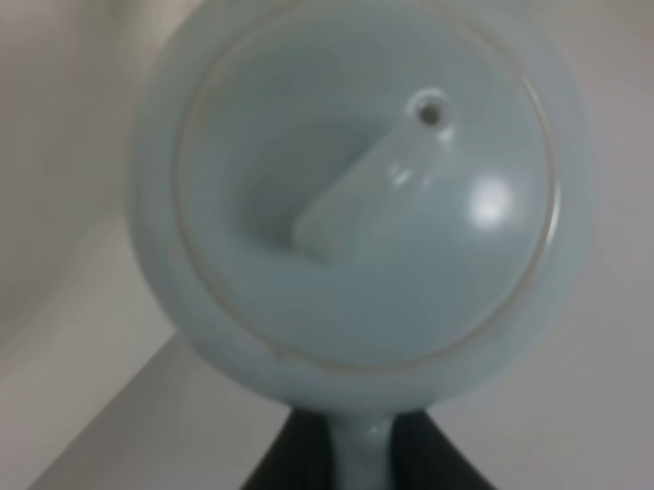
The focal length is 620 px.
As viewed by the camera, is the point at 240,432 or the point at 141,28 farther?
the point at 240,432

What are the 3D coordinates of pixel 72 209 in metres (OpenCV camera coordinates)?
(-0.090, -0.013, 0.219)

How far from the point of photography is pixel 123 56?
0.647 ft

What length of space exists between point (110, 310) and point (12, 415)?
5.8 cm

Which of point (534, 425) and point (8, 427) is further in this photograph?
point (534, 425)

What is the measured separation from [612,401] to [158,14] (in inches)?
12.64

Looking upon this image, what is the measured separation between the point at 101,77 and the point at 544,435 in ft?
1.038

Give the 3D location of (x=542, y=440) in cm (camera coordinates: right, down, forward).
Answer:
(12.7, 11.6, 37.6)

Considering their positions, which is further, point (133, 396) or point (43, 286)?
point (133, 396)

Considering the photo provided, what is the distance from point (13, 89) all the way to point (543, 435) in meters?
0.335

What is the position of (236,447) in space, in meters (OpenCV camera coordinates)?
(-0.054, 0.117, 0.365)

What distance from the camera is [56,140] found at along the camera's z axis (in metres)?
0.196

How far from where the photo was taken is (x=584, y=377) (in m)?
0.372

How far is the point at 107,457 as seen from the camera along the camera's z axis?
1.189 ft

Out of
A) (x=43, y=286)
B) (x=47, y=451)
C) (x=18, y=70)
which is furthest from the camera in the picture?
(x=47, y=451)

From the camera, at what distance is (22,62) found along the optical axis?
0.559 feet

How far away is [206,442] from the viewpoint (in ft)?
1.199

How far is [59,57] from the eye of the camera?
7.05 inches

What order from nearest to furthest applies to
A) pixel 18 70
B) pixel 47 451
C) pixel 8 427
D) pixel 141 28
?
pixel 18 70 < pixel 141 28 < pixel 8 427 < pixel 47 451

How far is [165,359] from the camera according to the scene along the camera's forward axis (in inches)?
14.11

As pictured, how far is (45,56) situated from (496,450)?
32.5 cm

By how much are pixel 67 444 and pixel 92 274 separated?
0.403 feet

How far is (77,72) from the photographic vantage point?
0.187 metres
